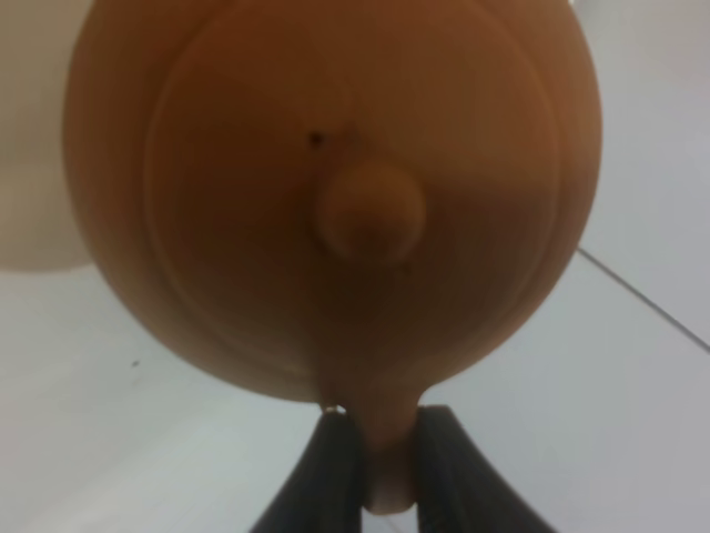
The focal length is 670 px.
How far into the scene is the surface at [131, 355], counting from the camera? roughly 11.5 inches
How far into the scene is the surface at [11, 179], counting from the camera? roughly 7.5 inches
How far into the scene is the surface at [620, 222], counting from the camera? roughly 17.8 inches
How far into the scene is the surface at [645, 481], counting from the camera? roughly 19.3 inches
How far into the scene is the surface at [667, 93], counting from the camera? roughly 16.0 inches
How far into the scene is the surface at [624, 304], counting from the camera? roughly 18.4 inches
